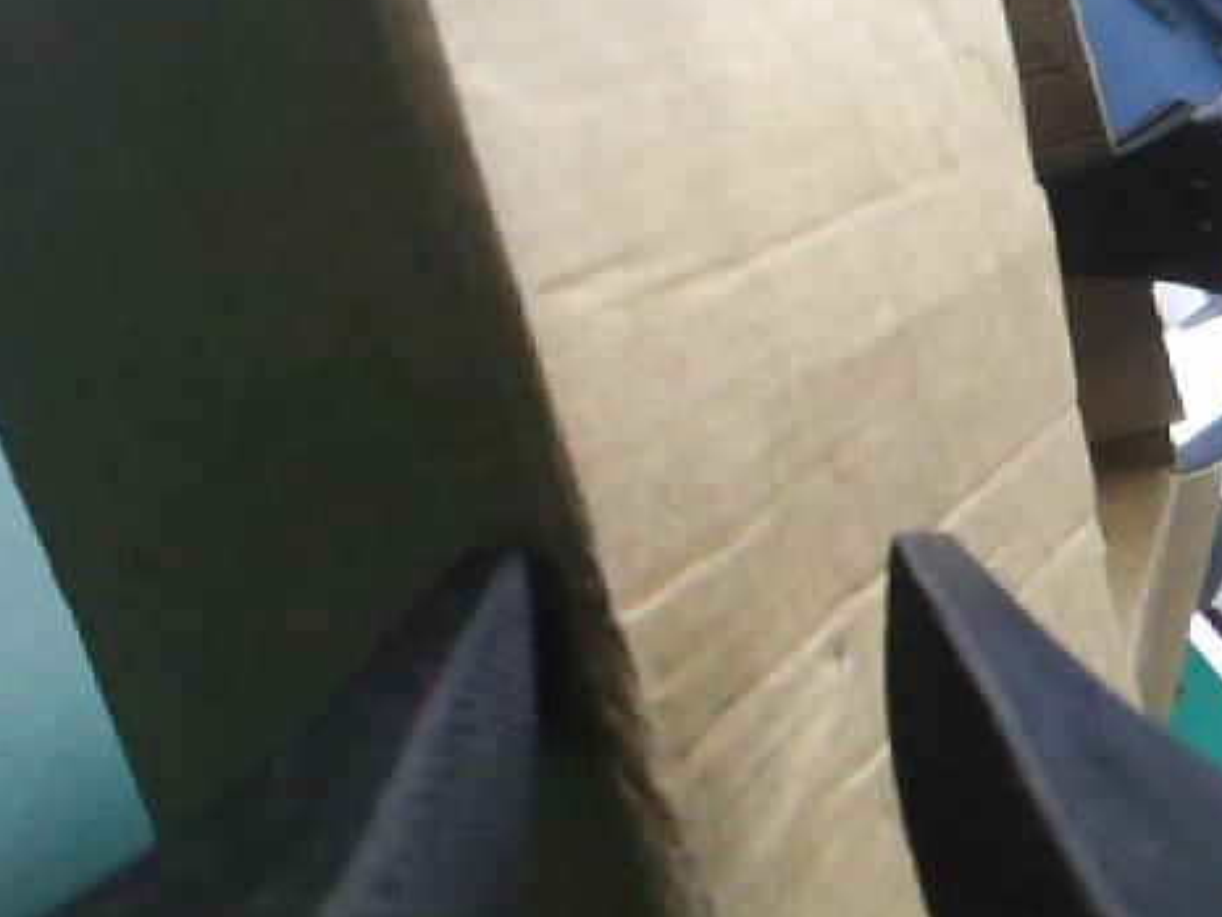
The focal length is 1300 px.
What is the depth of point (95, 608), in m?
0.163
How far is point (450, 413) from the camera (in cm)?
11.8
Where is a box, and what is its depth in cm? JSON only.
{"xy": [587, 127], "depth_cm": 12.3}
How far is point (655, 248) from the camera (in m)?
0.130
